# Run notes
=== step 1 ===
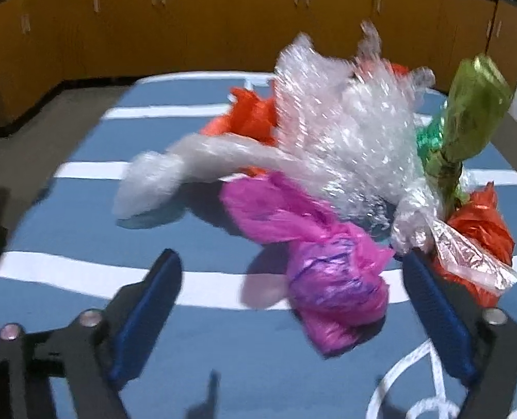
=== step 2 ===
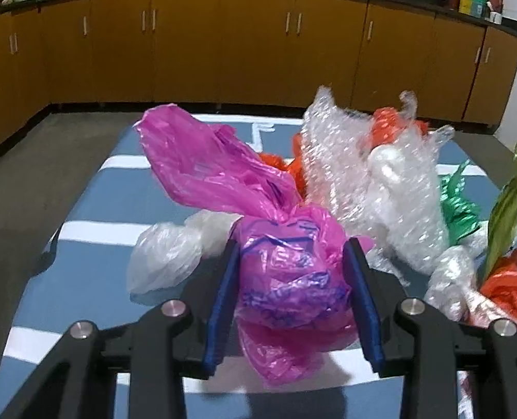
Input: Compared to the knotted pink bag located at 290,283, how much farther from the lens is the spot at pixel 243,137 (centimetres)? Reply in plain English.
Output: The camera's distance to the spot at pixel 243,137 is greater than its distance to the knotted pink bag located at 290,283 by 33.1 cm.
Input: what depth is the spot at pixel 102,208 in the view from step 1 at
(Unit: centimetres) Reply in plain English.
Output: The spot at pixel 102,208 in the view from step 1 sits 26.0 cm from the camera.
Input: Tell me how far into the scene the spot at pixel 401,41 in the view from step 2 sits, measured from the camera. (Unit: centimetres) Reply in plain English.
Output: Looking through the camera, the spot at pixel 401,41 in the view from step 2 is about 140.8 cm away.
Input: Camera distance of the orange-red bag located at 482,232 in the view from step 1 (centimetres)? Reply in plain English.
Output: The distance between the lens and the orange-red bag located at 482,232 in the view from step 1 is 17.6 cm.
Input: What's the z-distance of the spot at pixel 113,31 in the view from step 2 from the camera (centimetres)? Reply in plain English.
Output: As far as I can tell, the spot at pixel 113,31 in the view from step 2 is 138.2 cm from the camera.
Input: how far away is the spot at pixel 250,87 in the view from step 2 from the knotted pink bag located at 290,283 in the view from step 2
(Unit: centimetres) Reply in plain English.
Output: Going straight from the knotted pink bag located at 290,283 in the view from step 2 to the spot at pixel 250,87 in the view from step 2 covers 165.2 cm.
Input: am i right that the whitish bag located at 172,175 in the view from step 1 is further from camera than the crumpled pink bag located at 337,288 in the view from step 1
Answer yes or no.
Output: yes
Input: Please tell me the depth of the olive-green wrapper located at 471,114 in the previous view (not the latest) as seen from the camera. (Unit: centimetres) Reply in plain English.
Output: The distance between the lens and the olive-green wrapper located at 471,114 in the previous view (not the latest) is 15.8 cm.
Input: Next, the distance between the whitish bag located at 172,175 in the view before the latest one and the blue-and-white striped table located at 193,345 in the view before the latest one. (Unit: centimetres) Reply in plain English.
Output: The blue-and-white striped table located at 193,345 in the view before the latest one lies at a distance from the whitish bag located at 172,175 in the view before the latest one of about 13.0 cm.
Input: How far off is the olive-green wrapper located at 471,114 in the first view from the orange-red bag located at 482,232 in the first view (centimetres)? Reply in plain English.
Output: Measured in 3D, the distance from the orange-red bag located at 482,232 in the first view to the olive-green wrapper located at 471,114 in the first view is 8.1 cm.
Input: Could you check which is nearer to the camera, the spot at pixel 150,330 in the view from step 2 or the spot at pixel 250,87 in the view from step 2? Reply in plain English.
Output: In the comparison between the spot at pixel 150,330 in the view from step 2 and the spot at pixel 250,87 in the view from step 2, the closer to the camera is the spot at pixel 150,330 in the view from step 2.
